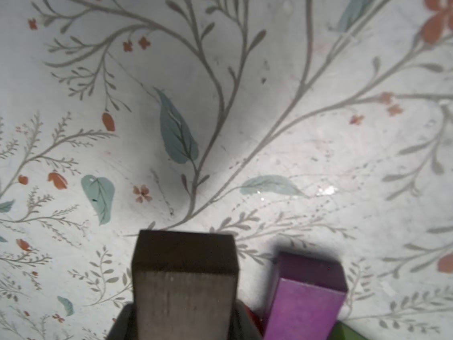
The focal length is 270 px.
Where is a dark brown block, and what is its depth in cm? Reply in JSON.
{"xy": [184, 264], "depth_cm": 7.4}
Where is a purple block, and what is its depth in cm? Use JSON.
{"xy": [309, 289], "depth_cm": 11.9}
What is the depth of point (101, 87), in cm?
11.1
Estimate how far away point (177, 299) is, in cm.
7.8
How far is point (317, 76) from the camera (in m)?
0.089
